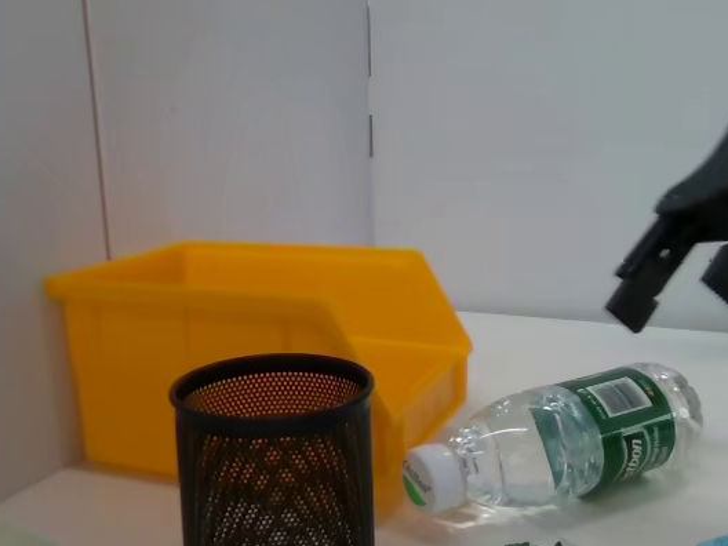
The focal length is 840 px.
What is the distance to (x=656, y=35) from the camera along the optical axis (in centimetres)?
75.3

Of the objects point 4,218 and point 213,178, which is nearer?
point 4,218

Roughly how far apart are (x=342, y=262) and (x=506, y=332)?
0.918 ft

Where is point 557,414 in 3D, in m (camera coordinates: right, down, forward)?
(0.099, 0.072, 0.431)

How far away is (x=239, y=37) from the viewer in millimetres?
652

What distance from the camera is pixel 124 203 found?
54.4 centimetres

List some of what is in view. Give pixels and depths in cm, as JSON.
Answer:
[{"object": "yellow bin", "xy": [264, 341], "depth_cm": 43.4}]

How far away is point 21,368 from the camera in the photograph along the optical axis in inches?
18.67

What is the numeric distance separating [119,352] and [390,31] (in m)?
0.494

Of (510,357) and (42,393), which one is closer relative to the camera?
(42,393)

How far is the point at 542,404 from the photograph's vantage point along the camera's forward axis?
43.6 centimetres

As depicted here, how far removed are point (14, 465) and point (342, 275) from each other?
226 millimetres

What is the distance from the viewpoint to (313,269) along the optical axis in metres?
0.555

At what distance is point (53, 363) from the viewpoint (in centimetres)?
49.5

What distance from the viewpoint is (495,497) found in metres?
0.418

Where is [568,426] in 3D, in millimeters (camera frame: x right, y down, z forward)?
(104, 78, 428)

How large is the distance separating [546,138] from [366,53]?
202 millimetres

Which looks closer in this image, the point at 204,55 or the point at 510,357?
the point at 204,55
